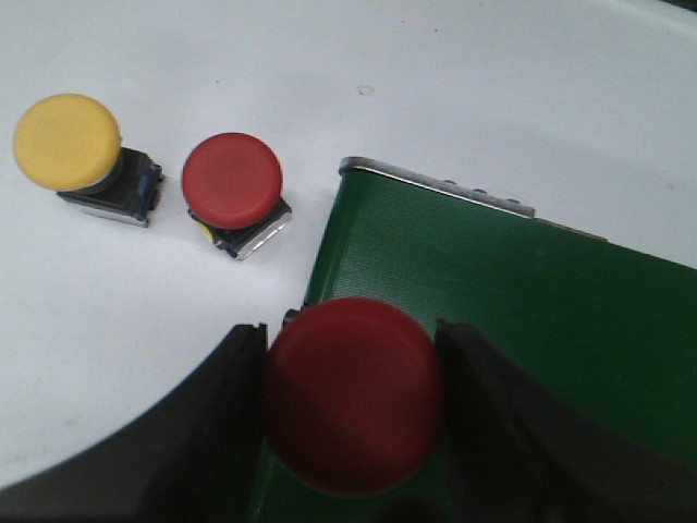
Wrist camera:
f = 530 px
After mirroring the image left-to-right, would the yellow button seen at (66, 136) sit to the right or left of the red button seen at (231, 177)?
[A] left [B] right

[B] right

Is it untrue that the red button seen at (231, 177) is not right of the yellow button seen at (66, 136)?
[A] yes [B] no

[A] yes

